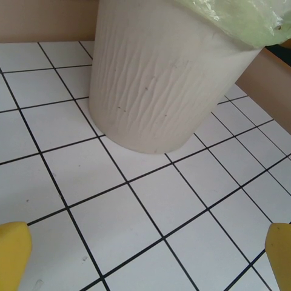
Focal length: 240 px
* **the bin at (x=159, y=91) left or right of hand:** Right.
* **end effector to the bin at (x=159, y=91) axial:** 24.8 cm.
